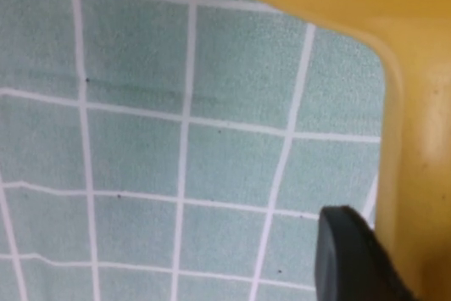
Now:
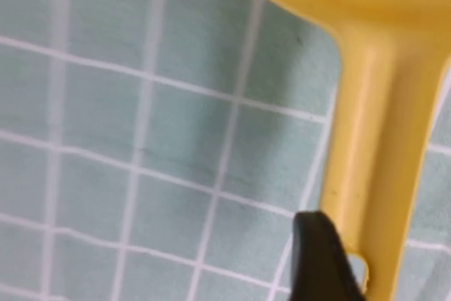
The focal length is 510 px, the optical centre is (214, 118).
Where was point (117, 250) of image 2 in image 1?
[84, 197]
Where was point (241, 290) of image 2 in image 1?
[232, 220]
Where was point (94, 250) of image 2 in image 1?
[58, 201]
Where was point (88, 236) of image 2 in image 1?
[47, 187]
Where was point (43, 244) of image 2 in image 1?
out of view
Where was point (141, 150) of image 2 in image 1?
[85, 81]
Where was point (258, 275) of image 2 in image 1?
[249, 202]
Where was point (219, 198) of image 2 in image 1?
[191, 125]
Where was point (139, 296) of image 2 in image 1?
[120, 241]
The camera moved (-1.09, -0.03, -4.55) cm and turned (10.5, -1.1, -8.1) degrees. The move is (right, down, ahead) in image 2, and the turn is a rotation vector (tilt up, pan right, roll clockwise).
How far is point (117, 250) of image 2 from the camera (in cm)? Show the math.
In image 1: (84, 197)
Lens distortion: small
With the camera's turn undone = (84, 197) rotated by (-10.5, 1.1, 8.1) degrees = (72, 276)
Shift in x = 72 − 117 = -45 px
Pixels from centre = 72 − 214 = -142 px
Depth = (focal length × move right − pixels from centre × move ahead) / shift = (510 × (-1.09) − (-142) × (-4.55)) / (-45) = (-555.9 − 646.1) / (-45) = -1202 / (-45) = 26.7 cm
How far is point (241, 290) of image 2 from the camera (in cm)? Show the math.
In image 1: (232, 220)
Lens distortion: small
With the camera's turn undone = (232, 220) rotated by (-10.5, 1.1, 8.1) degrees = (221, 324)
Shift in y = 324 − 290 = 34 px
Pixels from centre = 324 − 118 = 206 px
Depth = (focal length × move down − pixels from centre × move ahead) / shift = (510 × (-0.03) − 206 × (-4.55)) / 34 = (-15.3 − (-937.3)) / 34 = 922 / 34 = 27.1 cm
